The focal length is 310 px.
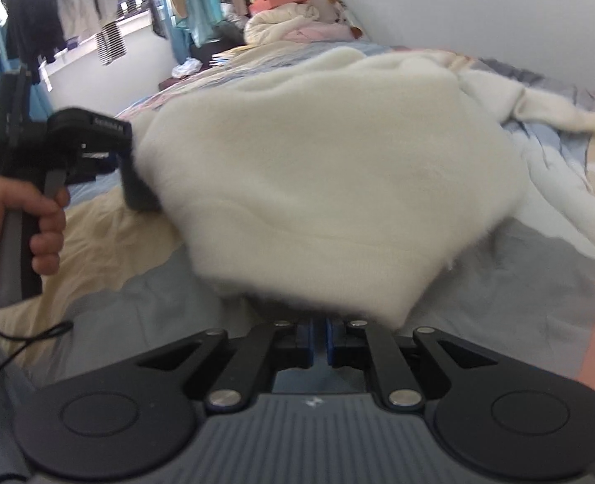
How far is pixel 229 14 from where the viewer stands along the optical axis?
1.52m

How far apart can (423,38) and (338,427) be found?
6.437 ft

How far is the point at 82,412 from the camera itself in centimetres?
4.4

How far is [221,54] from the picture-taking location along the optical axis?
1616mm

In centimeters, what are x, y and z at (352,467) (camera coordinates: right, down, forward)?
(0.8, 3.5, 3.8)

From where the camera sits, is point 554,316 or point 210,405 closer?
point 210,405

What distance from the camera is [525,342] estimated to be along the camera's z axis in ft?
0.50

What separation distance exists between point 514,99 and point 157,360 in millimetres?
438

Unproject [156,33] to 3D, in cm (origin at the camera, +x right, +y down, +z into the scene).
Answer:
(-80.9, -114.5, 130.6)

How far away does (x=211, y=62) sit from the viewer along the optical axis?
167.7 centimetres

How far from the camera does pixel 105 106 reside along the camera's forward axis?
1.84m

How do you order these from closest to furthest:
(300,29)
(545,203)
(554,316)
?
(554,316), (545,203), (300,29)

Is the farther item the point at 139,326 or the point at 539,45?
the point at 539,45

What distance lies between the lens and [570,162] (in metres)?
0.22

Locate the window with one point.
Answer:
(125, 6)

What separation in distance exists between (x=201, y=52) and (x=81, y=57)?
92.0 centimetres

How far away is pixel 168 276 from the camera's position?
0.800ft

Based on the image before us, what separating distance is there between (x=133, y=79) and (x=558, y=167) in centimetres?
250.8
